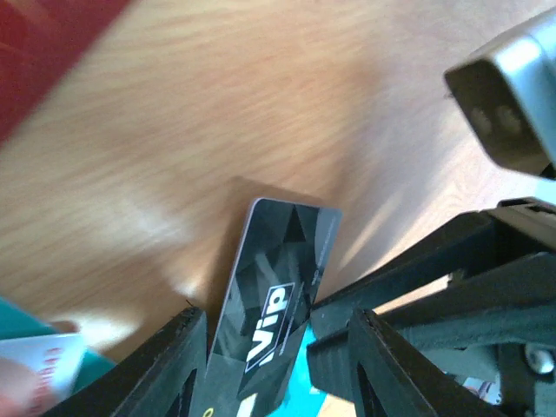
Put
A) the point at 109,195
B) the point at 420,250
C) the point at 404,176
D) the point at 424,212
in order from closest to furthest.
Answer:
the point at 109,195
the point at 420,250
the point at 404,176
the point at 424,212

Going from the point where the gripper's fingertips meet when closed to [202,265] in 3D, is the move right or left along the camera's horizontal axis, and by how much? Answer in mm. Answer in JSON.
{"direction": "left", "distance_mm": 20}

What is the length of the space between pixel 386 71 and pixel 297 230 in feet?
0.22

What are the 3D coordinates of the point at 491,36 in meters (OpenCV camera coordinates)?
(0.115, -0.090, 0.179)

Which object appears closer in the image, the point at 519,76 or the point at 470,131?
the point at 519,76

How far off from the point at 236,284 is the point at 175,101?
0.174ft

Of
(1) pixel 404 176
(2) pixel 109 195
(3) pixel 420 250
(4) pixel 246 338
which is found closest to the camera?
(2) pixel 109 195

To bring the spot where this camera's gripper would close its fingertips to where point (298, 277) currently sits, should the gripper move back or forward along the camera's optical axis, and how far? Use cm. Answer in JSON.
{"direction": "forward", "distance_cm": 2.4}

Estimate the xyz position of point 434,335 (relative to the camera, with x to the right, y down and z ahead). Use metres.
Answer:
(0.044, 0.036, 0.093)

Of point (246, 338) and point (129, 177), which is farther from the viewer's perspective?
point (246, 338)

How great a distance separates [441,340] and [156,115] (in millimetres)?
92

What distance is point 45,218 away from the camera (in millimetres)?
63

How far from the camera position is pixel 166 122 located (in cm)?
7.3

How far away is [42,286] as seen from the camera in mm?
66

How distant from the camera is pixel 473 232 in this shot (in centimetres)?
12.3

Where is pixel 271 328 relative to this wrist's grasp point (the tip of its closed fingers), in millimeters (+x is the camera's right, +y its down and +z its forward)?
(-2, 8, 21)

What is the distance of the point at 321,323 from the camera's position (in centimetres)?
13.5

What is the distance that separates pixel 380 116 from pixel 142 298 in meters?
0.10

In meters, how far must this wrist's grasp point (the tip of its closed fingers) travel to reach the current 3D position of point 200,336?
0.02

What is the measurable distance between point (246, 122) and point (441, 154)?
0.14m

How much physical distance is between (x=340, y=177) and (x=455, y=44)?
9.2 cm

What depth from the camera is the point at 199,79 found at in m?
0.07

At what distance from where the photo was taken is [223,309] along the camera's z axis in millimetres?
98

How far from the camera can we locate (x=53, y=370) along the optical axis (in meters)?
0.07

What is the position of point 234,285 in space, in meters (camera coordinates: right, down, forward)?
(-0.012, 0.023, 0.098)

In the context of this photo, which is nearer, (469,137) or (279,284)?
(279,284)

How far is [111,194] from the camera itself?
0.229ft
